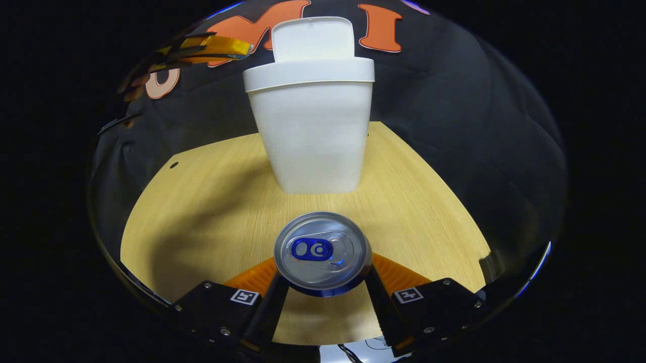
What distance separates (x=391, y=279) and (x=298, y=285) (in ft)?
0.215

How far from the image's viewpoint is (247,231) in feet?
0.858

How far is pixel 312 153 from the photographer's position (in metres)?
0.256

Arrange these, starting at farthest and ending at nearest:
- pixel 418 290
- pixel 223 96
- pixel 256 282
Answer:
pixel 223 96 → pixel 256 282 → pixel 418 290

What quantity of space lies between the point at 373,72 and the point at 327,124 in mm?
114

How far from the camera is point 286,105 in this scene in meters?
0.189

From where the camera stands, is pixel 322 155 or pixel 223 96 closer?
pixel 322 155

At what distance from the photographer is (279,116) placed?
0.664 ft

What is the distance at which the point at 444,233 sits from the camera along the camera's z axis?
226mm

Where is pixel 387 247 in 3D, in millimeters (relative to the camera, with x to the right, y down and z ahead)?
(102, 112, 228)

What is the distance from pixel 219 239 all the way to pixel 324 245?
9.94 inches

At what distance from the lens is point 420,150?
584mm

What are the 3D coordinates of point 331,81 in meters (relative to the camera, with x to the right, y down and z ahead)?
(0.009, -0.147, 0.160)

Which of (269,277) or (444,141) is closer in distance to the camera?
(269,277)

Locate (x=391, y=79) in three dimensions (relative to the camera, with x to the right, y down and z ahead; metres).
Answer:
(0.246, -0.438, 0.424)

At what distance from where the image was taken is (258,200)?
31.8 cm

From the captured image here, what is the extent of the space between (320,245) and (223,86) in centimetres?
61.4

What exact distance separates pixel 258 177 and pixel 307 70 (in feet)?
0.986

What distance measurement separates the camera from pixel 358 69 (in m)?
0.146

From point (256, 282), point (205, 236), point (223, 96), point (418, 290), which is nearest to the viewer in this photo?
point (418, 290)

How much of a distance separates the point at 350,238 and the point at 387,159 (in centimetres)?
34.4

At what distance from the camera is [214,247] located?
9.04 inches

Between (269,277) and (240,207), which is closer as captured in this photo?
(269,277)
